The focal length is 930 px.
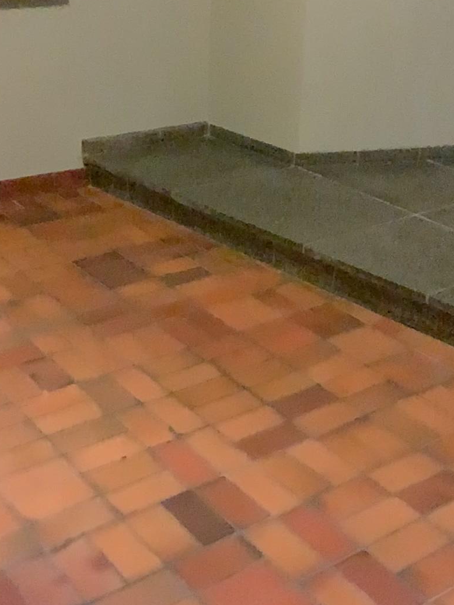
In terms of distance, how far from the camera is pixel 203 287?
338 cm

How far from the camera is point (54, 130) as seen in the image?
4.19m

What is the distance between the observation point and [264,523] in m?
2.23

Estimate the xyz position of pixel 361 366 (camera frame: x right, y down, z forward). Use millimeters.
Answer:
(418, 199, 2901)

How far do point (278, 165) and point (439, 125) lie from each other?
0.81m

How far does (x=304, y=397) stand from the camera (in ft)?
8.99

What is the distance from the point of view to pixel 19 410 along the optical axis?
2.63 metres

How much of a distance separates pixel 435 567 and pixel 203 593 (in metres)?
0.53

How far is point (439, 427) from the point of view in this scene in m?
2.61

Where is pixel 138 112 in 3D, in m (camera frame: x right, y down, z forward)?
(-0.42, -0.90, 4.41)

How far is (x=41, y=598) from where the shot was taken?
1.97 m

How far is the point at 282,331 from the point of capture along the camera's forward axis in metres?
3.09

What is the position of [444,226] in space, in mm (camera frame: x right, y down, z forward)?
(840, -294, 3604)

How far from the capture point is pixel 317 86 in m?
4.09
